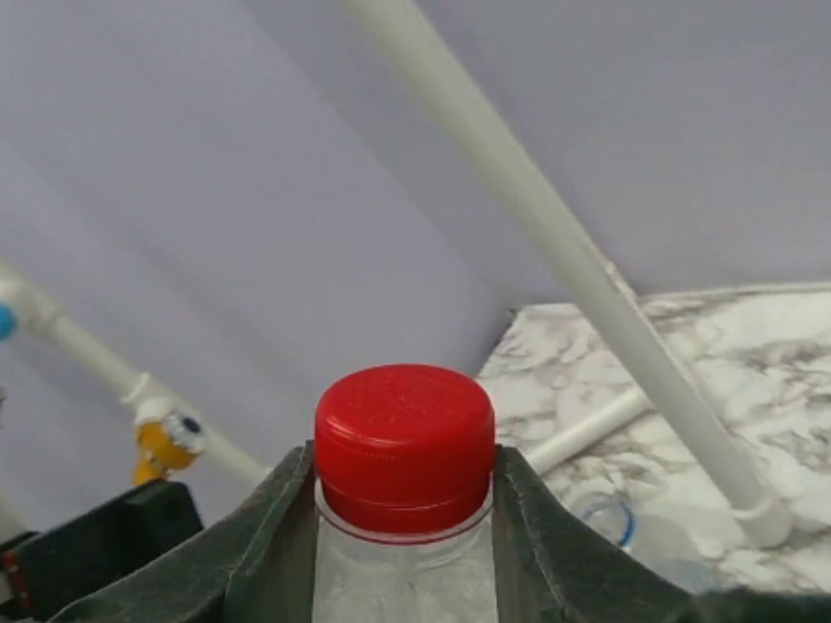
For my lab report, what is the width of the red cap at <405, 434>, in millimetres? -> My estimate is 31 mm.
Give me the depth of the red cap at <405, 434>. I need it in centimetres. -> About 12.5 cm.
